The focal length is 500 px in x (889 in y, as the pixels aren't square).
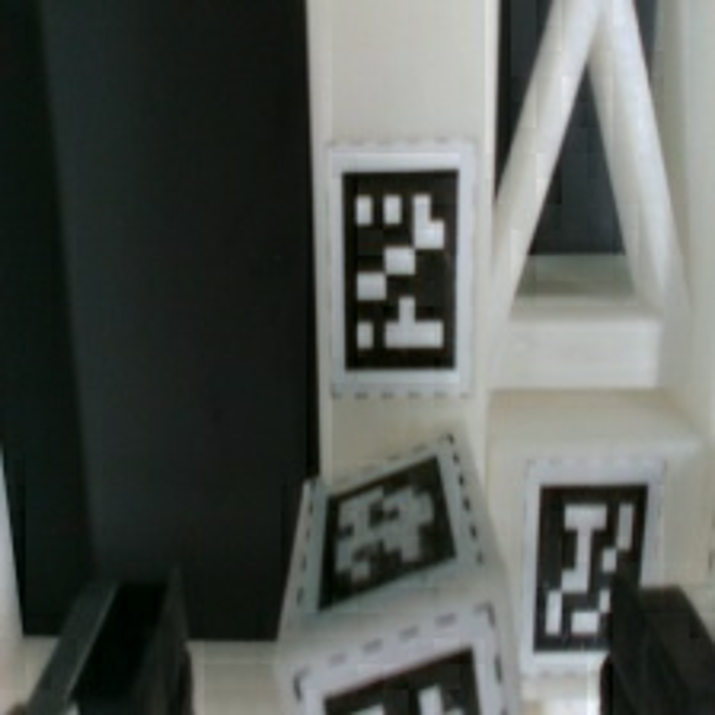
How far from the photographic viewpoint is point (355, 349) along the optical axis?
0.296 ft

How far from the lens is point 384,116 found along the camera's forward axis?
84mm

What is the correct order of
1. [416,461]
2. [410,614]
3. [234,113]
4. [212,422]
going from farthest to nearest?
[212,422] > [234,113] > [416,461] > [410,614]

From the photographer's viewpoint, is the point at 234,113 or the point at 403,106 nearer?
the point at 403,106

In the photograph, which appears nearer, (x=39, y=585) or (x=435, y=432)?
(x=435, y=432)

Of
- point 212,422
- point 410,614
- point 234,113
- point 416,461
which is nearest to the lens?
point 410,614

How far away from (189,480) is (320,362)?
0.132 meters

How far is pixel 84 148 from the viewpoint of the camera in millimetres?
183

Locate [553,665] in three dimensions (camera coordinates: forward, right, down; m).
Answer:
(0.099, 0.037, 0.035)

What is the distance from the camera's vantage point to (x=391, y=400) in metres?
0.092

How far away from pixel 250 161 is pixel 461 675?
0.142 metres

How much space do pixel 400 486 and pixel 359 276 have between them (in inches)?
0.85

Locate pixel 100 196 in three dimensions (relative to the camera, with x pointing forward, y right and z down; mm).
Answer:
(185, -96, -32)

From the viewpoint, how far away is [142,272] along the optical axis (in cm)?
18.9

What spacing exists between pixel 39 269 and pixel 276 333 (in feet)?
0.294

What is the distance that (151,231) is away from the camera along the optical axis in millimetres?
186

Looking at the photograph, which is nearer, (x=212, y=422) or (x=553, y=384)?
(x=553, y=384)

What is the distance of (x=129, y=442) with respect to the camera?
201 mm

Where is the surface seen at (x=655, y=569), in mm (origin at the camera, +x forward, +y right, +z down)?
(95, 55, 23)

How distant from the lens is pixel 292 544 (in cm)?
20.7

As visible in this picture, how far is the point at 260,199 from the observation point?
7.23 inches

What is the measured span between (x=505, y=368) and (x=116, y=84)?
5.95 inches

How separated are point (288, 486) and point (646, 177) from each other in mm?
146
